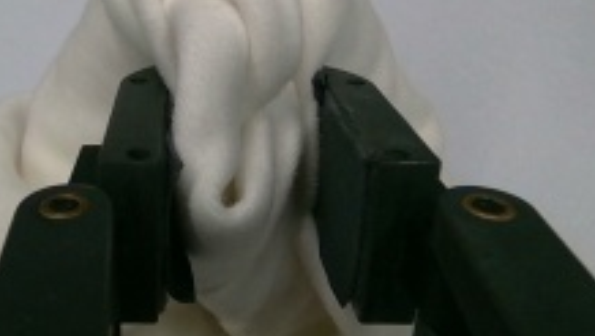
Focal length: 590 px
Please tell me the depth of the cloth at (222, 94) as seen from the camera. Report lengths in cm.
8.5 centimetres
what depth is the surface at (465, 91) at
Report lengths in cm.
20.4 centimetres
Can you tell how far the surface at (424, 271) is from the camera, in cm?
8.4 centimetres
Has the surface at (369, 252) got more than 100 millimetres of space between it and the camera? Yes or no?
No
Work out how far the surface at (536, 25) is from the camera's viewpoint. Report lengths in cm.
21.8 centimetres
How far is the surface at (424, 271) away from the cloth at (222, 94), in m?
0.036 metres
